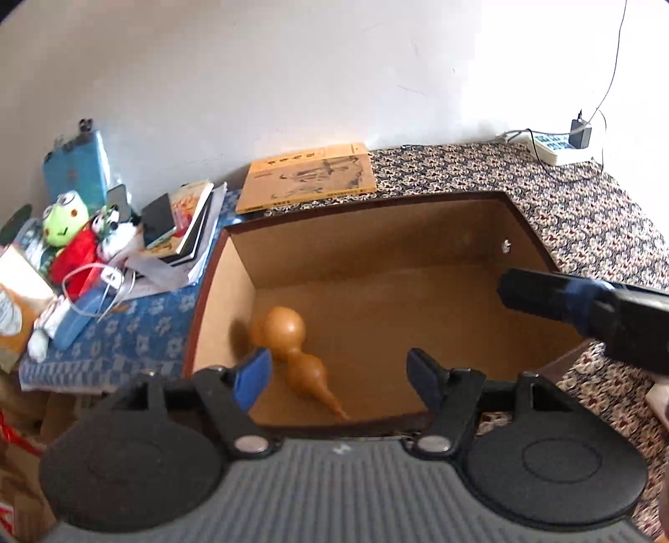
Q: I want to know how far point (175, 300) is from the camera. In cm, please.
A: about 42 centimetres
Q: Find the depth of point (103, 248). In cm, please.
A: about 47 centimetres
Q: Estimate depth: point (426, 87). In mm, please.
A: about 519 millimetres
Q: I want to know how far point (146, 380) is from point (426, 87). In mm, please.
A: about 641 millimetres
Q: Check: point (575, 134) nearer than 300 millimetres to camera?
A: no
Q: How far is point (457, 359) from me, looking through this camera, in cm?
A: about 29 centimetres
